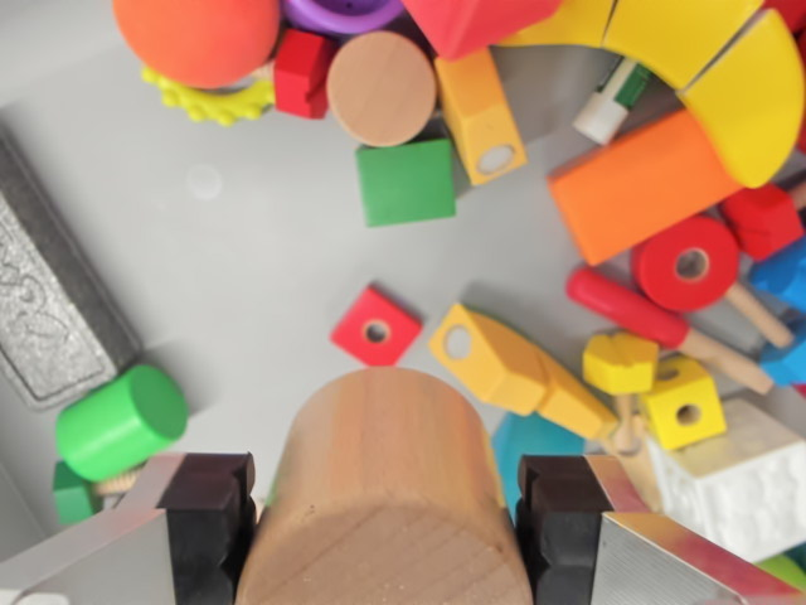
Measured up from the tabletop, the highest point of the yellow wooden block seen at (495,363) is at 2 inches.
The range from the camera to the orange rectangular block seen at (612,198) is 11 inches.
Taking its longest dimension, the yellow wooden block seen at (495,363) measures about 2 inches.
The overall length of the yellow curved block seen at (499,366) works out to 4 inches.
